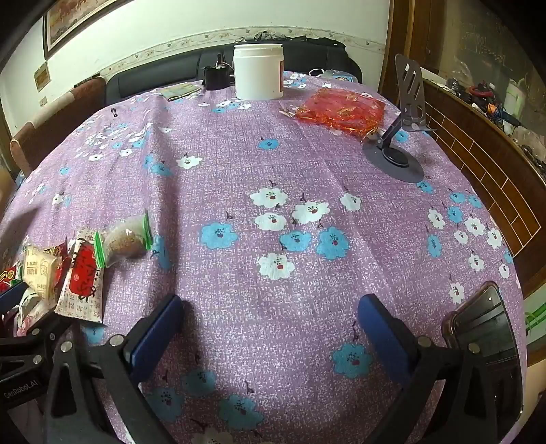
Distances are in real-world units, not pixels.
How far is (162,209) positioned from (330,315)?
5.26 inches

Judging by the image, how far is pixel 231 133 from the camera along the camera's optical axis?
22.6 cm

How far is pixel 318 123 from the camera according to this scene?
0.771 feet

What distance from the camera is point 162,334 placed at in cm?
8.0

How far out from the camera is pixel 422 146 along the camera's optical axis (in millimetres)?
213

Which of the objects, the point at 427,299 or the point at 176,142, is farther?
the point at 176,142

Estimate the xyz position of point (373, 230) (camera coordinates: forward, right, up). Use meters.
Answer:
(0.142, 0.077, 0.004)

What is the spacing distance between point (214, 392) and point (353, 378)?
0.238 feet

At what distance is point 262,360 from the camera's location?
3.70 inches

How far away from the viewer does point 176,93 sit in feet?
1.195

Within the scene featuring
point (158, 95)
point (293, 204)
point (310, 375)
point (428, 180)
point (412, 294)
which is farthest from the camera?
point (158, 95)

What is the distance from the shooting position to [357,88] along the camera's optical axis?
0.359 meters

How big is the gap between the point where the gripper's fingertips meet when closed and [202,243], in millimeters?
56

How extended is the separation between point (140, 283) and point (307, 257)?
11.0cm

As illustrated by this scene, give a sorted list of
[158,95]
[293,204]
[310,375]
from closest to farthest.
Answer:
1. [310,375]
2. [293,204]
3. [158,95]

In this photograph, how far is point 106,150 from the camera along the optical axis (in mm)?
230

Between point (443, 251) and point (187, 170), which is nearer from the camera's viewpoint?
point (443, 251)

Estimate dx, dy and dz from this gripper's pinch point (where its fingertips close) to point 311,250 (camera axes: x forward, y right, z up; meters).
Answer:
(0.004, 0.026, 0.027)

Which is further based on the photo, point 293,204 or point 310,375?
point 293,204

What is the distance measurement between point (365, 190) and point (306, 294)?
111 millimetres

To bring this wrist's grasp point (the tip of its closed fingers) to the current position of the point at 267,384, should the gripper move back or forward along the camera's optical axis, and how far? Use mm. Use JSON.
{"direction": "back", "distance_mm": 43}

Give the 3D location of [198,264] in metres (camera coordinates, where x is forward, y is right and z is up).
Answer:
(0.128, -0.045, -0.018)

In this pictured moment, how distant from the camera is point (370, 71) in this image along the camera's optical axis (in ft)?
3.497

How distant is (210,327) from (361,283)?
9.3 centimetres

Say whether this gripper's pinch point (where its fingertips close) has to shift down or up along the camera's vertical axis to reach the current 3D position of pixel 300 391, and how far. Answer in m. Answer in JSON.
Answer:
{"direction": "down", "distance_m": 0.042}

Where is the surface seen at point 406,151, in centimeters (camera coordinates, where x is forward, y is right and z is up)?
(21.4, 17.8, 10.9)

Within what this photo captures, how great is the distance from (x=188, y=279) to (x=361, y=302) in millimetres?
102
